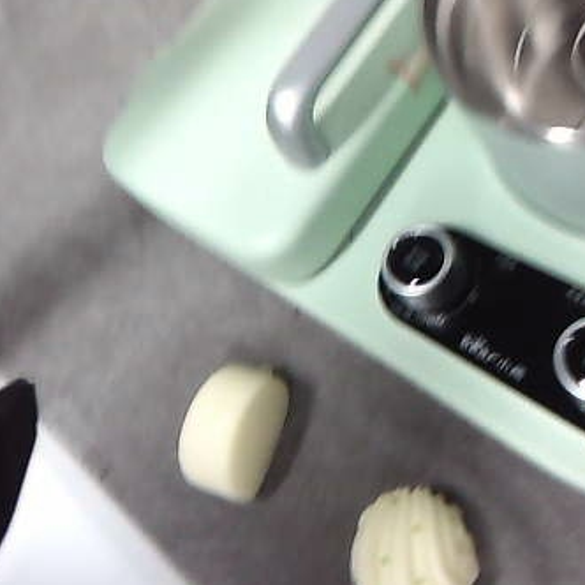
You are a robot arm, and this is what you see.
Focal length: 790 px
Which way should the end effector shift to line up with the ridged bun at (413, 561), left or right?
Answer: right
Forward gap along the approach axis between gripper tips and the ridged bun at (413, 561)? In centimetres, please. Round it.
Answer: 15 centimetres
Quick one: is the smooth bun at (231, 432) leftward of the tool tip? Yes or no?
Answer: yes
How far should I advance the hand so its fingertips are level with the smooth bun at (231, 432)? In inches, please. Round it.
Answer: 8 inches
